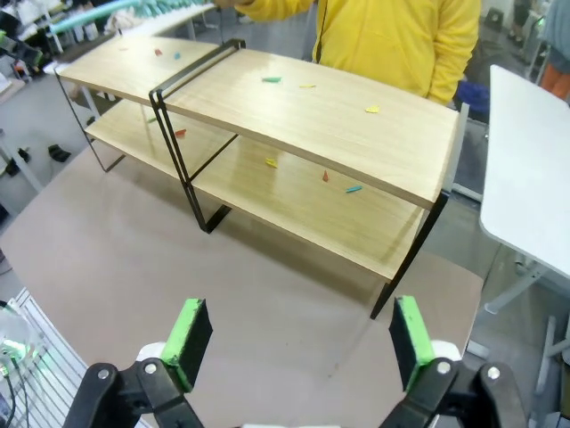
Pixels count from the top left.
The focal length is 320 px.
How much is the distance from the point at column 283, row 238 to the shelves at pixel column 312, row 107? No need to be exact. 0.34 m
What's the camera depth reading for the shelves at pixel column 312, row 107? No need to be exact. 0.39 m
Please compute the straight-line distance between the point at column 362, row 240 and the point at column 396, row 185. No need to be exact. 0.17 m
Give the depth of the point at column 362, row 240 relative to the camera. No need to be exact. 0.47 m
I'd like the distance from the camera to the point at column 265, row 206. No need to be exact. 0.52 m
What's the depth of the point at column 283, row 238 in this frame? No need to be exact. 0.68 m
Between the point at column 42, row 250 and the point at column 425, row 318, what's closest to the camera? The point at column 425, row 318
